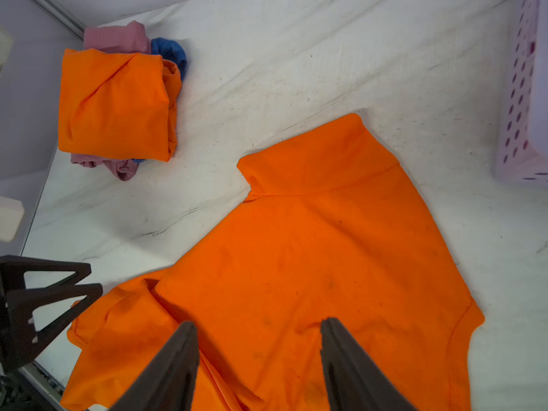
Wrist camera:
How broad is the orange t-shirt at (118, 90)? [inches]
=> Approx. 8.0 in
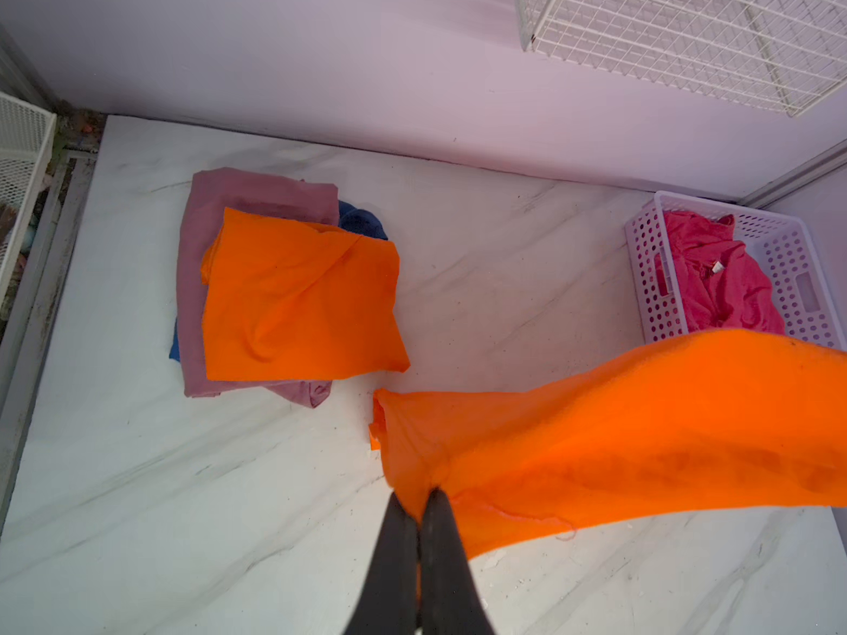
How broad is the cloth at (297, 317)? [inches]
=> Approx. 7.9 in
